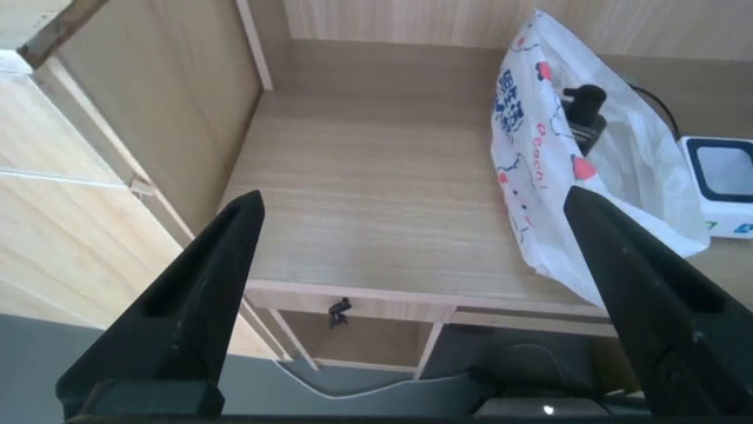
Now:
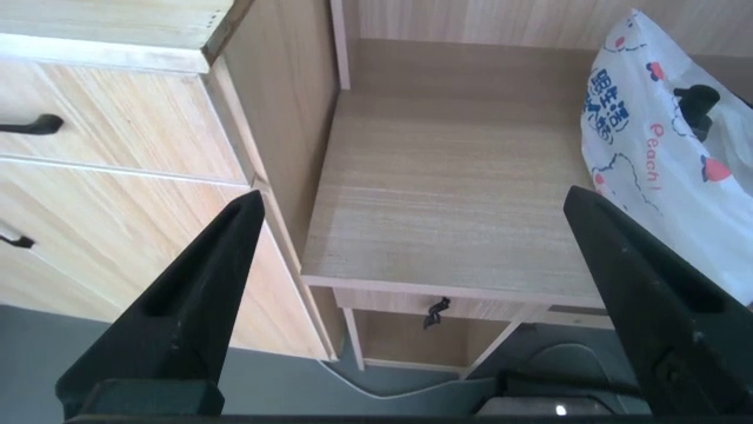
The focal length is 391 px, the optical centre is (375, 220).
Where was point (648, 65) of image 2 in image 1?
[537, 65]
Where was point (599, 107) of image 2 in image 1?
[503, 107]
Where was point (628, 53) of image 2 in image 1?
[525, 53]
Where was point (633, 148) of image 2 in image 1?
[525, 148]
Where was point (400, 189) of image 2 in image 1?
[307, 189]
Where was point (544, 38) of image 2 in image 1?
[472, 38]
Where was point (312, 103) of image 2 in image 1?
[220, 103]
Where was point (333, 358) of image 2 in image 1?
[287, 358]
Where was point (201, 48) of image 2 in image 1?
[18, 49]
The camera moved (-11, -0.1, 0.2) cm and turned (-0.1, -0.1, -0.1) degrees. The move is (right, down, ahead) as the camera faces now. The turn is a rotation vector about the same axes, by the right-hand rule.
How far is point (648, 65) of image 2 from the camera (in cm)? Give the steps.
In image 1: (537, 65)
Lens distortion: small
With the camera's turn undone = (537, 65) rotated by (0.1, 0.1, 0.1) degrees = (538, 64)
Parallax in x = 538 - 648 = -110 px
Pixels from centre = 538 - 375 = 163 px
Depth = (focal length * move right - pixels from centre * move ahead) / parallax = (391 * (-11) - 163 * 0.2) / (-110) = (-4301 - 32.6) / (-110) = -4333.6 / (-110) = 39.4 cm
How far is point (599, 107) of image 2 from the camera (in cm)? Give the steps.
In image 1: (503, 107)
Lens distortion: small
With the camera's turn undone = (503, 107) rotated by (0.1, 0.1, 0.1) degrees = (504, 106)
Parallax in x = 504 - 599 = -95 px
Pixels from centre = 504 - 375 = 129 px
Depth = (focal length * move right - pixels from centre * move ahead) / parallax = (391 * (-11) - 129 * 0.2) / (-95) = (-4301 - 25.8) / (-95) = -4326.8 / (-95) = 45.5 cm
